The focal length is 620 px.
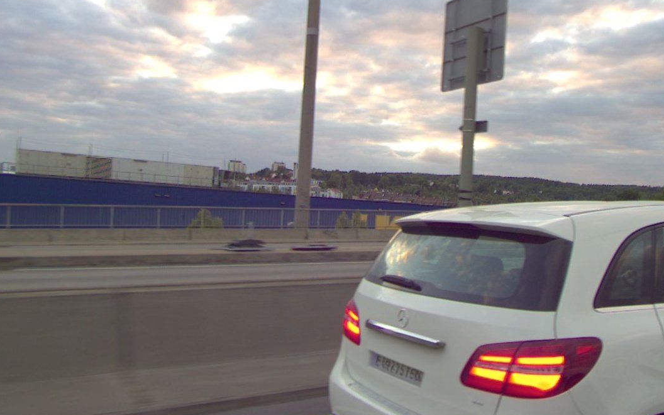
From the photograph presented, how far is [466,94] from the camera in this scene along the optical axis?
1943 centimetres

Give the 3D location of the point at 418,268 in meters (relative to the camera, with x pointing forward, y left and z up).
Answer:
(2.17, -0.31, -0.21)

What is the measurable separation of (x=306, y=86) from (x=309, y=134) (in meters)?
2.38

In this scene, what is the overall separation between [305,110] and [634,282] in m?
30.2

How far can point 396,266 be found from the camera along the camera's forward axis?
2134mm

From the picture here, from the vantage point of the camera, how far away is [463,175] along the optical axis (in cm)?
1934

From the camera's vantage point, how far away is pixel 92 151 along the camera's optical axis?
63.8 metres

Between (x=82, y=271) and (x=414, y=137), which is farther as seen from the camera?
(x=82, y=271)

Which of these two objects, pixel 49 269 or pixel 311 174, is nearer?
pixel 49 269

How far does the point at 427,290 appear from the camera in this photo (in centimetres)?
214

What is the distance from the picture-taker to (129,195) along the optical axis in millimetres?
54966

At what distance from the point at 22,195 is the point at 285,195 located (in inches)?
921

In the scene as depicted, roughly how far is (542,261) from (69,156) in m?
67.5

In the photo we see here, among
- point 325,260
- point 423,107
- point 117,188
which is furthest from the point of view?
point 117,188

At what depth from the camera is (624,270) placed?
272 cm

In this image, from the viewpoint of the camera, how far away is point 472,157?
19403mm

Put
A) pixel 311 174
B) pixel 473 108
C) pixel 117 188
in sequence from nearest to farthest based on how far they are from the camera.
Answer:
1. pixel 473 108
2. pixel 311 174
3. pixel 117 188

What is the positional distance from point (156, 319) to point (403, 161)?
3433 millimetres

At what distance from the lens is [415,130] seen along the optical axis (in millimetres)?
2223

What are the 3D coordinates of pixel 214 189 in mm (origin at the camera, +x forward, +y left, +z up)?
(70729, 13278, 1967)

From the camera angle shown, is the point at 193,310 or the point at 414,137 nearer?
the point at 414,137

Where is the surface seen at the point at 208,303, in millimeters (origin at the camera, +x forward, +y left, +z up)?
(5342, 1054, -790)

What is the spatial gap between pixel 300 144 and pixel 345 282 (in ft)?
101
